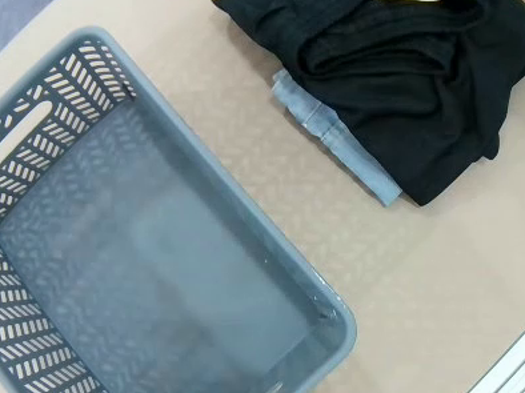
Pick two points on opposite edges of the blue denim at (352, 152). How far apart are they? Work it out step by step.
Actual size ≈ 15.4 cm
Endpoints: (275, 75), (396, 196)
Apparent size = √((396 - 275)² + (196 - 75)²) = 171 px
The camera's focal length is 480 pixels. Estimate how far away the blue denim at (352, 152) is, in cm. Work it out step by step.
Depth = focal length × actual size / apparent size = 480 × 15.4 / 171 = 43.2 cm
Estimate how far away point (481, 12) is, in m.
0.34
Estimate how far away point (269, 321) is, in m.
0.42
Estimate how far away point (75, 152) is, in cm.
40.7
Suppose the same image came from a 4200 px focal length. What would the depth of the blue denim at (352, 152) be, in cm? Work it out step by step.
Depth = focal length × actual size / apparent size = 4200 × 15.4 / 171 = 378.2 cm
